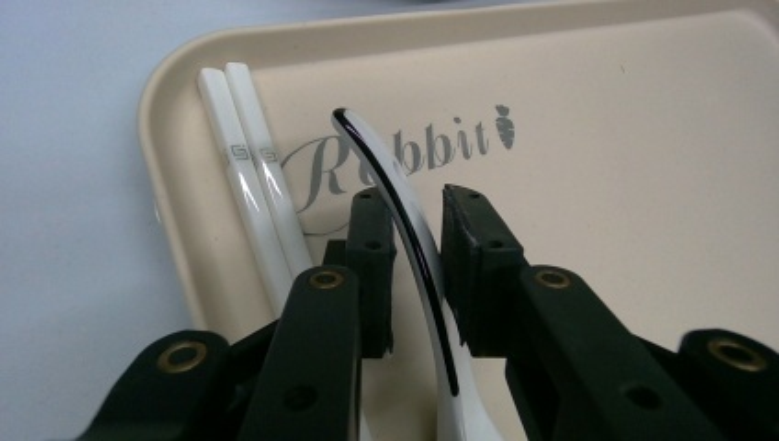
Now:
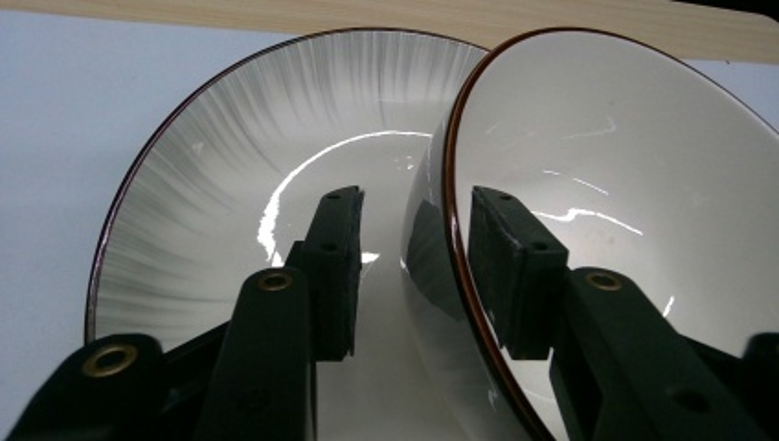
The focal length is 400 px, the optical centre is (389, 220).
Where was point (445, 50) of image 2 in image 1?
out of view
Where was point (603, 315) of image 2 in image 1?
on the gripper
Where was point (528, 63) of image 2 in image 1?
out of view
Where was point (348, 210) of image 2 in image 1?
on the gripper
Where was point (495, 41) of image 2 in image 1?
out of view
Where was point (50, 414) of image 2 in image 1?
on the gripper
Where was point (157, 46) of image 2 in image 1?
out of view
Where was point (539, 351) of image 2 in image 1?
on the gripper
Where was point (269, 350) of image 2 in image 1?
on the gripper
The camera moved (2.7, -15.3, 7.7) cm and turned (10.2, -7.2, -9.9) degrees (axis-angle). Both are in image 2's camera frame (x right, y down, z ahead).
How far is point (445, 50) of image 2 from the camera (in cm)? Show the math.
Same point in image 1: out of view, so can't triangulate
Depth ~ 15.2 cm
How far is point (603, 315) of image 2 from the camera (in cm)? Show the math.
Same point in image 1: it moves with the camera, so can't triangulate
Depth ~ 5.9 cm
